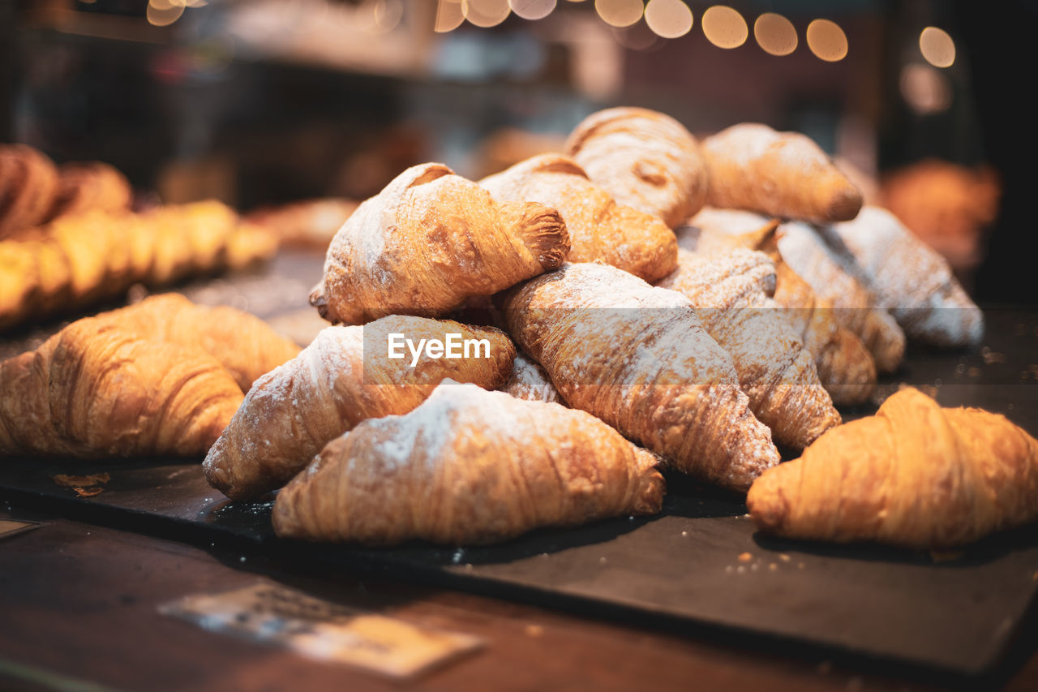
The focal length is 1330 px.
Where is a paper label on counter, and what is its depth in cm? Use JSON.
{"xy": [324, 628], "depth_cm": 44.5}
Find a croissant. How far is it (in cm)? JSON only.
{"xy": [468, 474], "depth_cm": 48.7}
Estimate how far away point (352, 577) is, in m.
0.488
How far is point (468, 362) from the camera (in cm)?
54.2
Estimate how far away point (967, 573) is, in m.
0.478
